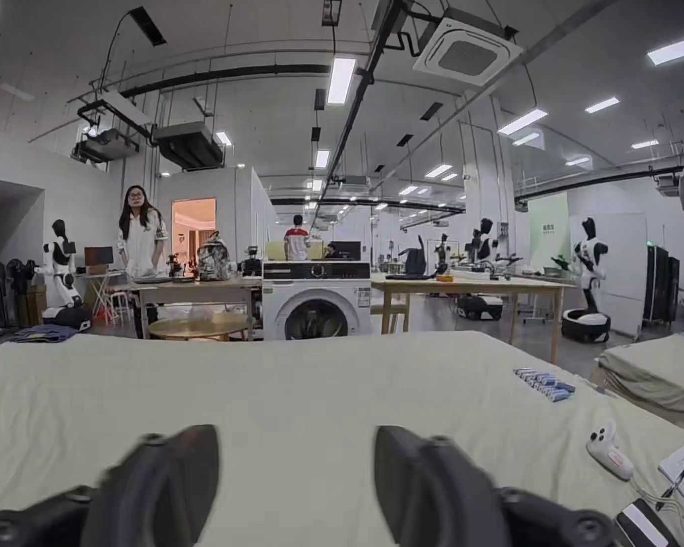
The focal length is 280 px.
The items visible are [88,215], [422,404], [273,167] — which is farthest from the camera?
[273,167]

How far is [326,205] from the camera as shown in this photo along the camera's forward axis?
8.586 meters

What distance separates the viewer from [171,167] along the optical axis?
19.425 feet

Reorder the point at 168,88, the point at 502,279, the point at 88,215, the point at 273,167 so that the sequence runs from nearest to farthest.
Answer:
the point at 502,279 < the point at 88,215 < the point at 168,88 < the point at 273,167

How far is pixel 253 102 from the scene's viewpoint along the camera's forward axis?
254.68 inches

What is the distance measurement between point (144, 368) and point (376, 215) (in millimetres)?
8403

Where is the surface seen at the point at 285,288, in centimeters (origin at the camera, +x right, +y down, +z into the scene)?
(-30.0, 8.0, 146.6)

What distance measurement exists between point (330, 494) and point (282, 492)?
0.062 metres

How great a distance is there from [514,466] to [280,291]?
131.1cm

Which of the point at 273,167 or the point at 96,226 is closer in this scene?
the point at 96,226

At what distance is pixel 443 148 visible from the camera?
25.603 feet

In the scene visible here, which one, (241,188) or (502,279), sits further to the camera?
(241,188)

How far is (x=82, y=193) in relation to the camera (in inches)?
151.97

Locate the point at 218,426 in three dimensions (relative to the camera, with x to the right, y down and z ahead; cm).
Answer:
(-21.3, 27.1, 41.2)

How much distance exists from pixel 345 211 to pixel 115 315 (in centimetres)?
682.4

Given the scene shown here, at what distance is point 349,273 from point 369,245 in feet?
23.921

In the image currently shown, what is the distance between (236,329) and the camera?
1.648 meters

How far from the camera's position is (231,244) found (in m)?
6.109

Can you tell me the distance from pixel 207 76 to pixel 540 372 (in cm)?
482.7

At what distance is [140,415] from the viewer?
1.298ft

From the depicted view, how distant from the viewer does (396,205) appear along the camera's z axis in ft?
28.315

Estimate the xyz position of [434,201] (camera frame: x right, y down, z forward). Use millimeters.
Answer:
(3086, -2411, 8984)

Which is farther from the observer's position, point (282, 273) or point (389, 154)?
point (389, 154)
